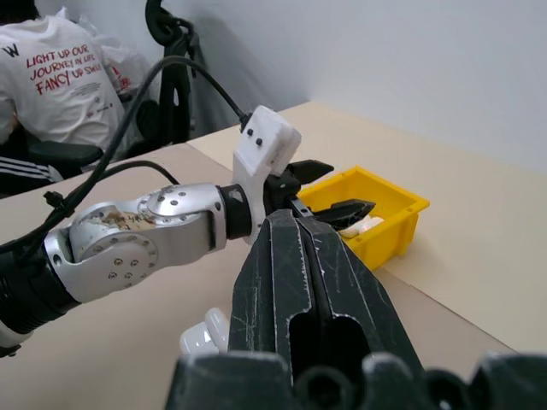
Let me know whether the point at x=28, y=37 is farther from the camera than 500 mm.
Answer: yep
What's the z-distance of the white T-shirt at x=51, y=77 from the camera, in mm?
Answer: 989 mm
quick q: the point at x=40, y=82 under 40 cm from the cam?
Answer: nope
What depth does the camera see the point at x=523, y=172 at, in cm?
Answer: 57.6 cm
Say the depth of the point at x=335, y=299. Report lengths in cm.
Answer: 6.2 cm
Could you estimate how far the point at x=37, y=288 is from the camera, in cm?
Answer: 22.8 cm
